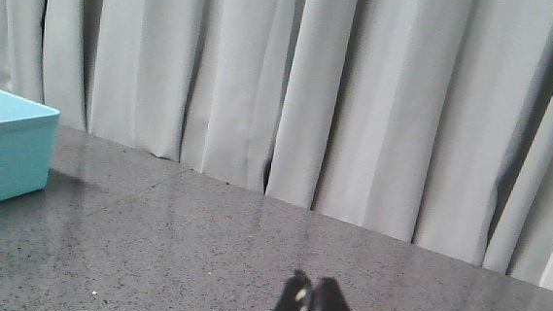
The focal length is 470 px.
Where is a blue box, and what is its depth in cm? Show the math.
Location: (29, 122)
Edge pixels: (29, 100), (29, 190)
Size in pixels = 190 - 100 = 90 px
Physical size ~ 11.4 cm
Depth = focal length * physical size / size in pixels = 470 * 11.4 / 90 = 59.5 cm
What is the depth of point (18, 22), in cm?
79.7
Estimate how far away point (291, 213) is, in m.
0.728
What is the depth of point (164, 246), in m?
0.554
